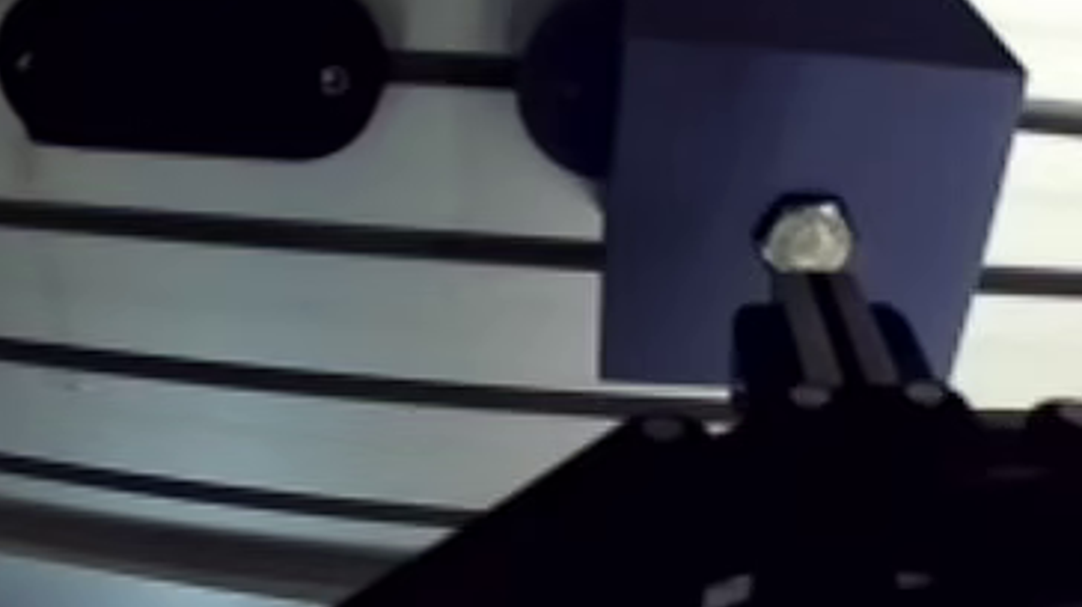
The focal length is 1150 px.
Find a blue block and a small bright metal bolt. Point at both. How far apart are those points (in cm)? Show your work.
Blue block: at (824, 78), depth ≈ 20.1 cm
Small bright metal bolt: at (810, 236), depth ≈ 21.3 cm
Gap across the image ≈ 2.8 cm
Depth gap = 21.3 - 20.1 = 1.2 cm
Distance = √(gap across the image² + depth gap²) = √(2.8² + 1.2²) = 3.0 cm
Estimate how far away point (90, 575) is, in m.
0.351
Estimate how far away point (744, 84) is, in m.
0.201
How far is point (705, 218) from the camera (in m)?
0.214
